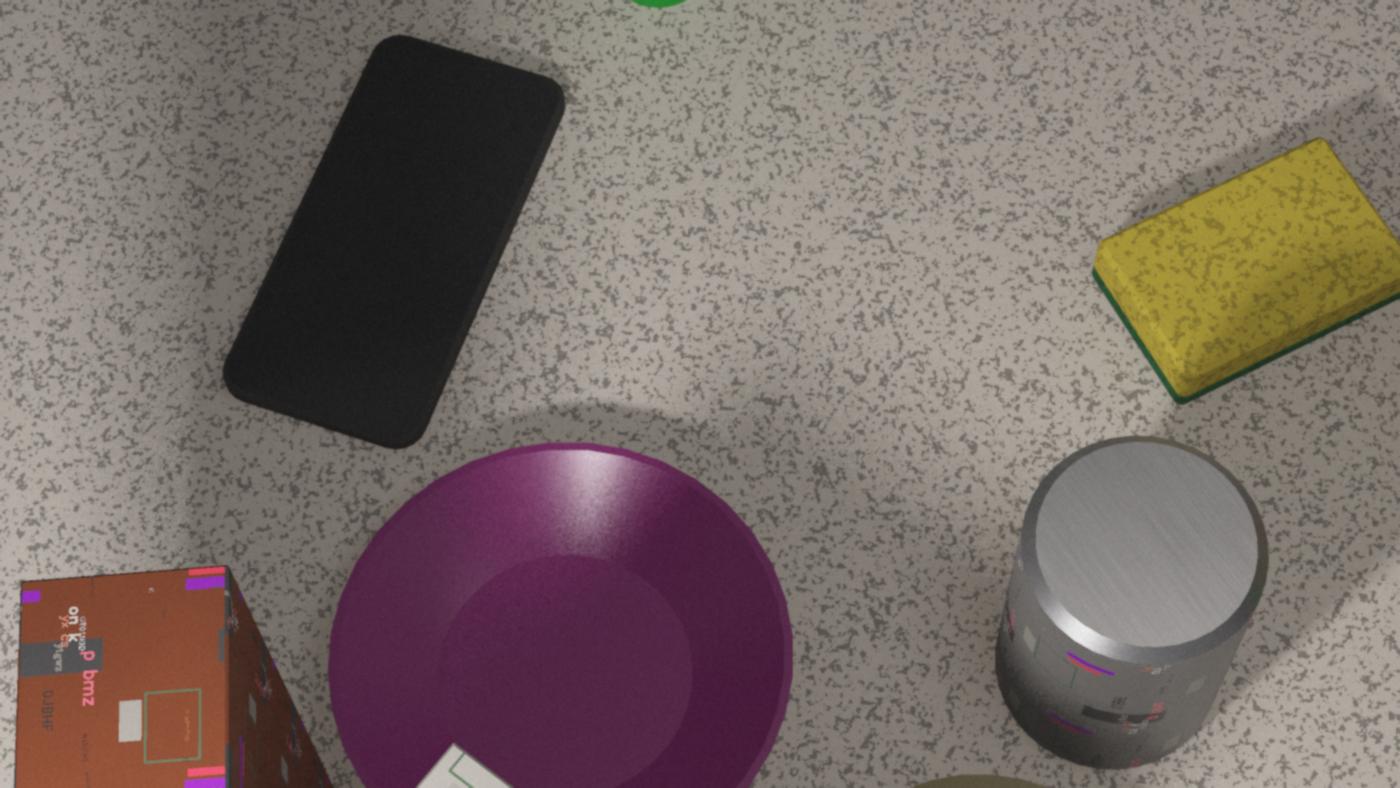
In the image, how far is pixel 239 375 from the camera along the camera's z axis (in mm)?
960

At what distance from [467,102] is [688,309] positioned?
116 millimetres

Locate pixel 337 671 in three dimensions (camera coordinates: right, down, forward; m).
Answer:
(-0.119, 0.091, 0.896)

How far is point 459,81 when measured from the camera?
101.0 cm

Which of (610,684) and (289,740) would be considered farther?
(610,684)

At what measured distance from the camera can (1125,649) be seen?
2.637 ft

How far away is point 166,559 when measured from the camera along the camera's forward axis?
0.940 meters

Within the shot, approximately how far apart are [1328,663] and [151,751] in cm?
41.7

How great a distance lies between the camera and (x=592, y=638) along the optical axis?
36.21 inches

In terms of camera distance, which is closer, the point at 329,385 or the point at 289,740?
the point at 289,740

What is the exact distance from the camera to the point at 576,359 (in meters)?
0.969

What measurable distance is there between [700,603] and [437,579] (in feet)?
0.293

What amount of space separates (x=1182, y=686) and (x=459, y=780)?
23.5 centimetres

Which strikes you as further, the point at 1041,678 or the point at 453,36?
the point at 453,36

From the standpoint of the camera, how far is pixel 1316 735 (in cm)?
90.4

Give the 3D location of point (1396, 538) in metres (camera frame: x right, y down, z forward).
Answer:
(0.237, 0.049, 0.934)

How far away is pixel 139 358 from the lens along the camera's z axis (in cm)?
97.3
